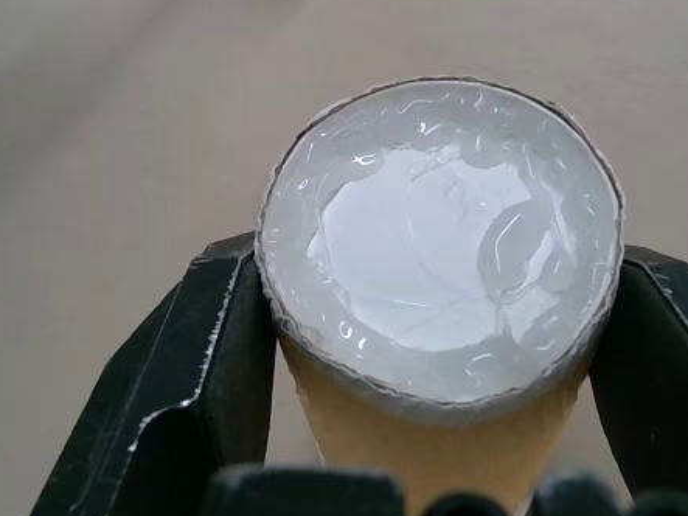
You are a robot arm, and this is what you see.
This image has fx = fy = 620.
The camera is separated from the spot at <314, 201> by 89 millimetres.
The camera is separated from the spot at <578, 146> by 90 millimetres.
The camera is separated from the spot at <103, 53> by 221 millimetres.
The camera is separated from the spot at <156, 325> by 72 millimetres.
